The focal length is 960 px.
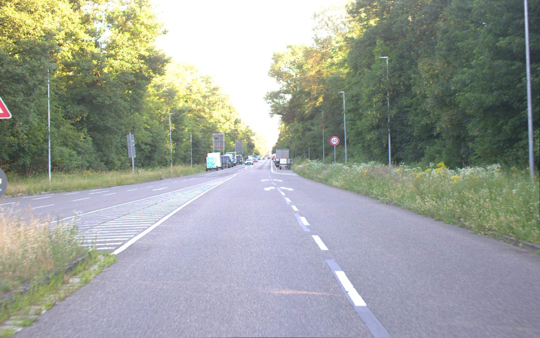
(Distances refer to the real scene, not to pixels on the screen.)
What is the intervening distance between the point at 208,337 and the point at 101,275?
4.63 m

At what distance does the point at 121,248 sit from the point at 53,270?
535cm

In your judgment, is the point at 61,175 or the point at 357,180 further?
the point at 61,175

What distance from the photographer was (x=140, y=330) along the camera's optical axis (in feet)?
28.3

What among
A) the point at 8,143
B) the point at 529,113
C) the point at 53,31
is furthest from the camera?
the point at 8,143

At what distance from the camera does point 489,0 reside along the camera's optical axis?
38.0 meters

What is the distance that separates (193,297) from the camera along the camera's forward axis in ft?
34.7

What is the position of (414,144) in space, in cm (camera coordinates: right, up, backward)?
(1020, 143, -6715)

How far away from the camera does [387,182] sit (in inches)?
1510

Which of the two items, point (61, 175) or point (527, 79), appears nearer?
point (527, 79)

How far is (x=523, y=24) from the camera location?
35.9 m

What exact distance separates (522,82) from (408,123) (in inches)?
1203

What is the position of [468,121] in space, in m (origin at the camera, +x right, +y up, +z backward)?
(9.77, 2.13, -47.08)

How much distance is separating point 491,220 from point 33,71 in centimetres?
3988

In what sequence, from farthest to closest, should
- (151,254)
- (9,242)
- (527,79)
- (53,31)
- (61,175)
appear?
(61,175) → (53,31) → (527,79) → (151,254) → (9,242)

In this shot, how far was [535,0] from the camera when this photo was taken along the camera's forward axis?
3396cm

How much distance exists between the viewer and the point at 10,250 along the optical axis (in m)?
11.2

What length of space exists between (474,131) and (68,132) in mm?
39514

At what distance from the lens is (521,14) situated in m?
35.6

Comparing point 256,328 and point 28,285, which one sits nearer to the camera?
point 256,328

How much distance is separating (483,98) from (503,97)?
0.78 meters

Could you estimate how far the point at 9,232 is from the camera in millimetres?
11839

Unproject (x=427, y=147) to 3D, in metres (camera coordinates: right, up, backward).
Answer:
(10.38, 1.16, -62.77)
